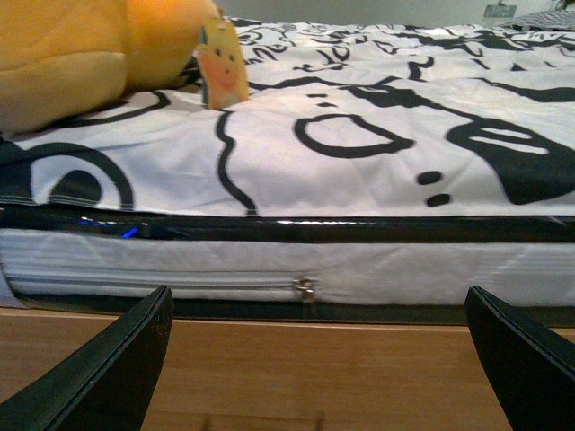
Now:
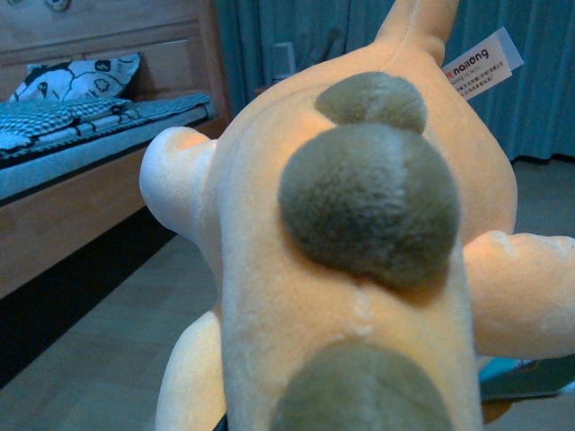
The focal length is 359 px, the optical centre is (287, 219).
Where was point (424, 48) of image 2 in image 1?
out of view
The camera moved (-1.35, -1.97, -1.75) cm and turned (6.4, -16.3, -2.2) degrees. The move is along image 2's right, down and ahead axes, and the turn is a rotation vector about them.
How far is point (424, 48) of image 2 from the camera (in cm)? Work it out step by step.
Same point in image 1: out of view, so can't triangulate
Depth ≈ 15.1 cm
